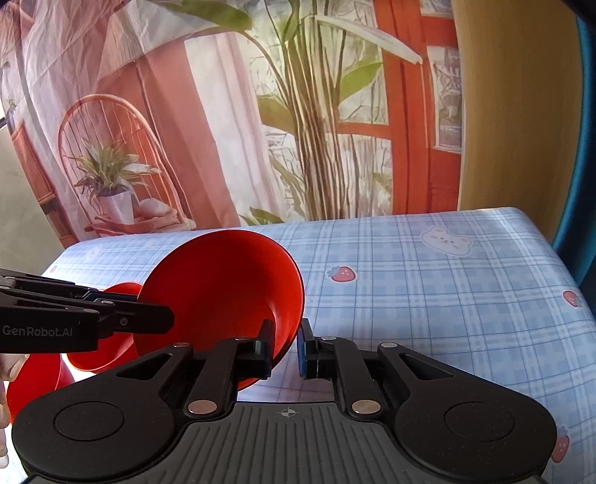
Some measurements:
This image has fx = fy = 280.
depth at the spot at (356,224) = 14 inches.
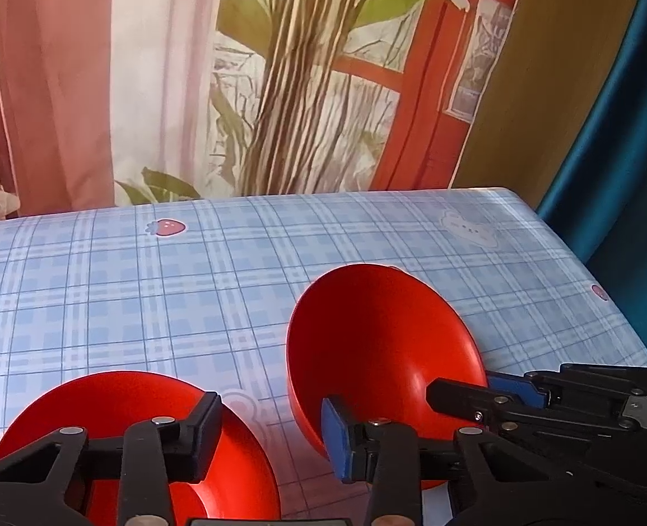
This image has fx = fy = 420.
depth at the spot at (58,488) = 2 inches.
